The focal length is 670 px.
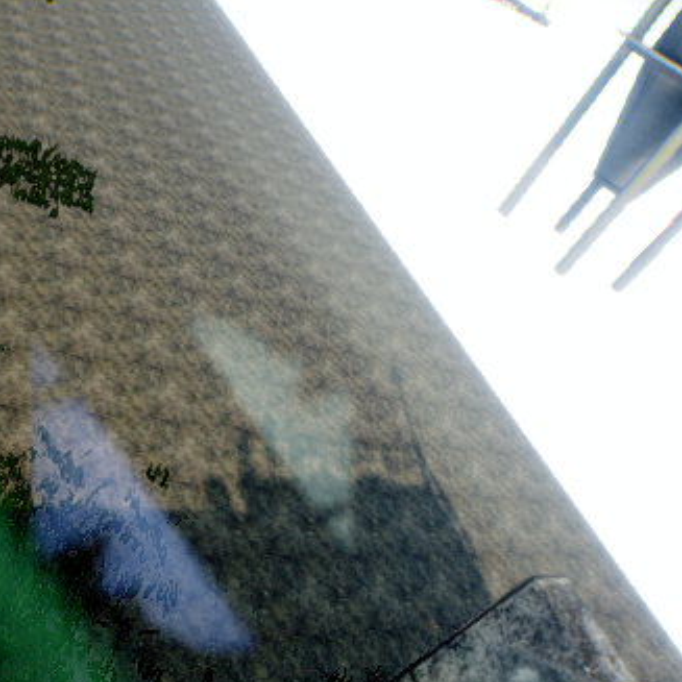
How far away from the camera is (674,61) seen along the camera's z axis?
65.2 ft

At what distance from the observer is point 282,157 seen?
17.4 meters

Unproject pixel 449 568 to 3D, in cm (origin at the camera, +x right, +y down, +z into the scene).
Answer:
(137, 298, 867)

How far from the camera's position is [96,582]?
5.64m

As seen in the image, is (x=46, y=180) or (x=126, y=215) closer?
(x=46, y=180)

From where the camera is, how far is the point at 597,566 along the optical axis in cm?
1049

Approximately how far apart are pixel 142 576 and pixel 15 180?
714 centimetres

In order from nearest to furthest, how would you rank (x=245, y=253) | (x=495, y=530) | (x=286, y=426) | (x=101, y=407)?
(x=101, y=407) < (x=286, y=426) < (x=495, y=530) < (x=245, y=253)

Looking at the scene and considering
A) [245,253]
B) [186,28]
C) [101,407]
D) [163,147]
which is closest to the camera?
[101,407]

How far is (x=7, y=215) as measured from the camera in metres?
9.68

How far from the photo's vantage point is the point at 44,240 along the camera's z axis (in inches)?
381

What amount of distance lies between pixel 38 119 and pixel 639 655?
43.3 feet

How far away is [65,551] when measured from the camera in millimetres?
5599

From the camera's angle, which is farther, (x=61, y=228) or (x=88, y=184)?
(x=88, y=184)

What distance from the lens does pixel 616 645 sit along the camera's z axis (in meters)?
9.22

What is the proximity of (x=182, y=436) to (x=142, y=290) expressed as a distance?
9.74ft

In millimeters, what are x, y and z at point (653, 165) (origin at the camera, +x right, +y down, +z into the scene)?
(7584, -4111, 19795)

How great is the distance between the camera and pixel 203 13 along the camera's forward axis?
963 inches

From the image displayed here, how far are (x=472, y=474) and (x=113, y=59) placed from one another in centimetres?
1322

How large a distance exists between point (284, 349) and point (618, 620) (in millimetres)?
6177

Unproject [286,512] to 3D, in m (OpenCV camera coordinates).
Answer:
(-0.67, 2.10, 7.90)

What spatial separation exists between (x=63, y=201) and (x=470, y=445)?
25.2 ft

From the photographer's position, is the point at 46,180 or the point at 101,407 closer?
the point at 101,407
